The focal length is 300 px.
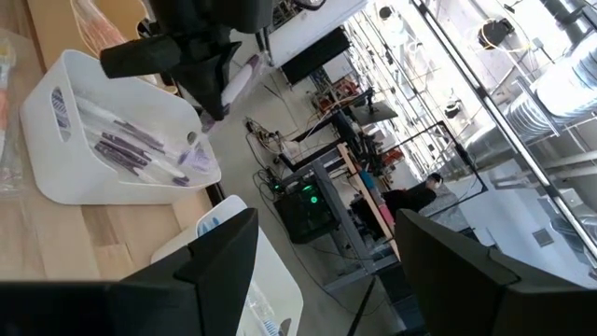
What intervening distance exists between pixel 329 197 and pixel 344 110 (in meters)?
1.08

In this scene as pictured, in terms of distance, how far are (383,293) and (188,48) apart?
4636 millimetres

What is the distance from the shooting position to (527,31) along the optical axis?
289.5cm

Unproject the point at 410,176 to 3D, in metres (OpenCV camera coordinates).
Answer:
(1.394, 0.093, 3.722)

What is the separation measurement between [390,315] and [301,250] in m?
2.07

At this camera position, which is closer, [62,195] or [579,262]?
[62,195]

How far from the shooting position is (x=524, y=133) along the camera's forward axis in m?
3.42

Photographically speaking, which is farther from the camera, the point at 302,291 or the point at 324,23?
the point at 324,23

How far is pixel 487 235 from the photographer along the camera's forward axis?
384.8cm

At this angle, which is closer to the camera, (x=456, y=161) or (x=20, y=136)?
(x=20, y=136)

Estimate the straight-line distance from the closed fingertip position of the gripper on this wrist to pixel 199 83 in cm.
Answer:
23.9

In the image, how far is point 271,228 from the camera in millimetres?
2730

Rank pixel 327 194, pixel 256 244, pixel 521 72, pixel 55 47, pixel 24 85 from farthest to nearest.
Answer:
pixel 521 72 > pixel 327 194 > pixel 55 47 > pixel 24 85 > pixel 256 244

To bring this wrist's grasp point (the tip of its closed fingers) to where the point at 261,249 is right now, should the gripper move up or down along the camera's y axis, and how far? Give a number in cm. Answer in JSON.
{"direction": "down", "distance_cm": 10.2}

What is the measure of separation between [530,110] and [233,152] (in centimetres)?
307.8

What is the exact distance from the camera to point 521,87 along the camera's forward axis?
3.14 metres

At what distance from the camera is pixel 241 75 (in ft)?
0.99

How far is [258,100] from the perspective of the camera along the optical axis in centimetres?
402.1

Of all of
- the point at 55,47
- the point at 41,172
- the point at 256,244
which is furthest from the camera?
the point at 55,47

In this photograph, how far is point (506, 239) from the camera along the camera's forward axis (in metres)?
3.80

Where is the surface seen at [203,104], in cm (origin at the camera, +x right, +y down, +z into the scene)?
(-9.8, -6.8, 31.8)

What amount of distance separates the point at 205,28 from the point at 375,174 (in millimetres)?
3127

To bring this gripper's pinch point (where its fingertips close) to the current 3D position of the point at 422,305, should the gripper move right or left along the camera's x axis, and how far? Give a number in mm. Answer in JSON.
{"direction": "right", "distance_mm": 26}

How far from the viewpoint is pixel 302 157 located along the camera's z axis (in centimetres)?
362.3

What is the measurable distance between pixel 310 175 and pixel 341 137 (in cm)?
56.2

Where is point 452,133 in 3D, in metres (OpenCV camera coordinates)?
(2.093, -0.476, 4.066)

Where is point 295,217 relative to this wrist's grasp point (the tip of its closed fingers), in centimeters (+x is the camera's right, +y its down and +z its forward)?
(-3.2, 45.9, 287.5)
